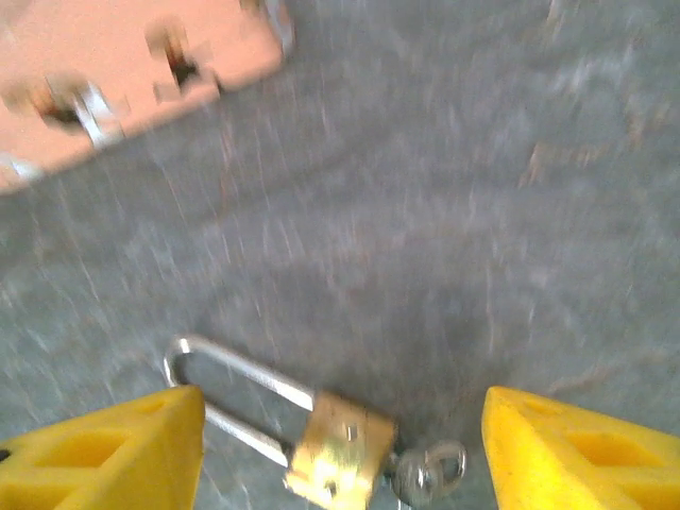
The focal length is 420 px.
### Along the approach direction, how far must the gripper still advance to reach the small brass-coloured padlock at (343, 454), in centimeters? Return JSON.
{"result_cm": 1.2}

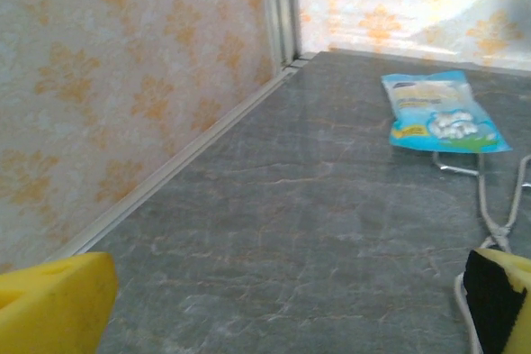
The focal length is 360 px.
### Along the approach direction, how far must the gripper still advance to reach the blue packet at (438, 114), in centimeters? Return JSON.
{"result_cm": 23.8}

